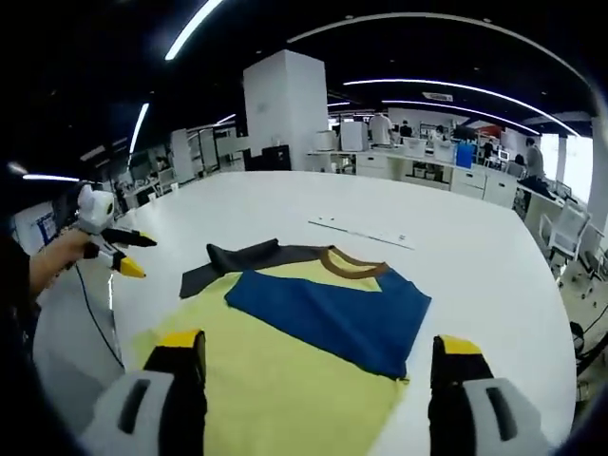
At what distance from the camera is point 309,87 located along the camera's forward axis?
247.3cm

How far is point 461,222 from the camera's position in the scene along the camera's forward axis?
508 millimetres

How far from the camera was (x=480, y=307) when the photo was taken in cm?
24.3

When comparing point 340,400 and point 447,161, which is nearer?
point 340,400

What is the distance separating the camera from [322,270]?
0.37 meters

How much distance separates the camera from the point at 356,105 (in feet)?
17.22

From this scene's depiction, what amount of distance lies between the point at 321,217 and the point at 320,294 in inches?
12.74

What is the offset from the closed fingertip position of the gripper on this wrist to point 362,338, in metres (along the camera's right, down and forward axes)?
(0.050, 0.066, 0.106)

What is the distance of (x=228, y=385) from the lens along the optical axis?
7.24 inches

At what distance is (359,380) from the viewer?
18.9 cm

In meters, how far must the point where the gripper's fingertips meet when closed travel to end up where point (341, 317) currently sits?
0.15

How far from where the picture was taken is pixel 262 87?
2349 mm

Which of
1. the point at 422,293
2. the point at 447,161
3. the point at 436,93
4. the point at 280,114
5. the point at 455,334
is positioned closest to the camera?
the point at 455,334

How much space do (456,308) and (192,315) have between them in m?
0.44

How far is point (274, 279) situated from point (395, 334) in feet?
0.74

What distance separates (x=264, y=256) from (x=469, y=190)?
216.8 cm

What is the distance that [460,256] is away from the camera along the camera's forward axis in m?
0.37

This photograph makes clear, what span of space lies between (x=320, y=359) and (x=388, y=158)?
2333 millimetres

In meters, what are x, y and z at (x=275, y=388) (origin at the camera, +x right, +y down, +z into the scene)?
(-0.045, 0.166, 0.186)

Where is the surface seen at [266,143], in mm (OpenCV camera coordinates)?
(-766, -1579, 2803)

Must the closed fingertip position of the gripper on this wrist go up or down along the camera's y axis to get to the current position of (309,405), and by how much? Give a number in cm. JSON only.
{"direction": "down", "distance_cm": 11.9}

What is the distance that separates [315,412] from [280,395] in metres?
0.04

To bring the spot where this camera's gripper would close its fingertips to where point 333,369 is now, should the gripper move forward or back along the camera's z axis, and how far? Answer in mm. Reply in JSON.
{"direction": "forward", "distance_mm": 77}

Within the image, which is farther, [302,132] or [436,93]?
[436,93]

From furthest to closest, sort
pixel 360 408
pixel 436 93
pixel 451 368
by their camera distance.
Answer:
1. pixel 436 93
2. pixel 360 408
3. pixel 451 368

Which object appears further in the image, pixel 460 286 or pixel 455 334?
pixel 460 286

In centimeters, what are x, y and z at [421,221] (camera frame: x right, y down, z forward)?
(31.0, -6.6, 52.7)
